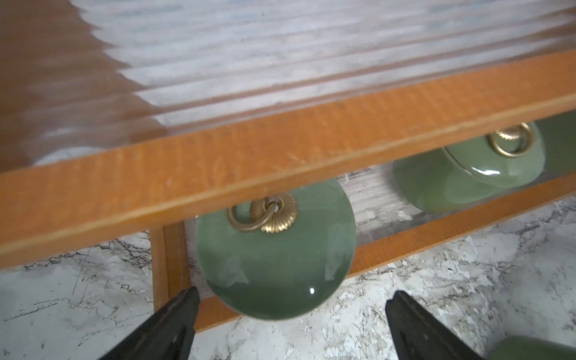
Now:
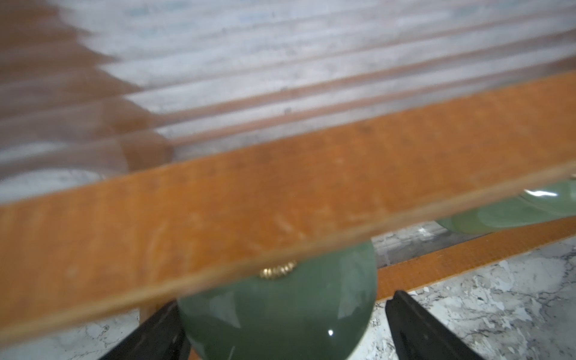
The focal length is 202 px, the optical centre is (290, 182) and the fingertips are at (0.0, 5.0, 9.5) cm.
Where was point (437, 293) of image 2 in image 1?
[414, 266]
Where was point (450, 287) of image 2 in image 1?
[425, 260]
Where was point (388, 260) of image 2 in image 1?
[371, 238]
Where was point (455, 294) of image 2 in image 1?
[429, 266]
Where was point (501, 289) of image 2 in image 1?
[467, 261]
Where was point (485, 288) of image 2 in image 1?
[454, 260]
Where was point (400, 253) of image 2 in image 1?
[382, 232]
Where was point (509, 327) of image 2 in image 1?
[473, 291]
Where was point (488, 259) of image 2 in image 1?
[454, 233]
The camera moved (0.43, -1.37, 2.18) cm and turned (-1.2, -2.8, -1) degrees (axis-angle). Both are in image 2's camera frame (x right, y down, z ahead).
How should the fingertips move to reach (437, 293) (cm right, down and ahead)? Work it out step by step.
In image 1: (414, 266)
Lens distortion: small
With the camera's turn undone = (414, 266) rotated by (1.2, 2.8, 1) degrees = (425, 266)
Parallax in y = 266 - 293 = -27 px
Pixels from centre = 266 - 182 = 84 px
Depth = (focal length * move down - pixels from centre * move ahead) / parallax = (202 * (-1.37) - 84 * 2.18) / (-27) = (-276.74 - 183.12) / (-27) = -459.86 / (-27) = 17.0 cm
Right of the camera ≈ 12.4 cm
Down from the camera ≈ 8.7 cm
From the fingertips = (right, down, depth) - fingertips = (12.4, 8.7, 17.0) - (0.0, 5.0, 9.5) = (12.4, 3.7, 7.5) cm
Is that point where the fingertips would close? no
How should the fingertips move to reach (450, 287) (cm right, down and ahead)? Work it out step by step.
In image 1: (425, 260)
Lens distortion: small
With the camera's turn undone = (425, 260) rotated by (1.2, 2.8, 1) degrees = (437, 260)
Parallax in y = 260 - 287 = -27 px
Pixels from centre = 260 - 182 = 78 px
Depth = (focal length * move down - pixels from centre * move ahead) / parallax = (202 * (-1.37) - 78 * 2.18) / (-27) = (-276.74 - 170.04) / (-27) = -446.78 / (-27) = 16.5 cm
Right of the camera ≈ 13.1 cm
Down from the camera ≈ 8.0 cm
From the fingertips = (right, down, depth) - fingertips = (13.1, 8.0, 16.5) - (0.0, 5.0, 9.5) = (13.1, 3.0, 7.0) cm
Is that point where the fingertips would close? no
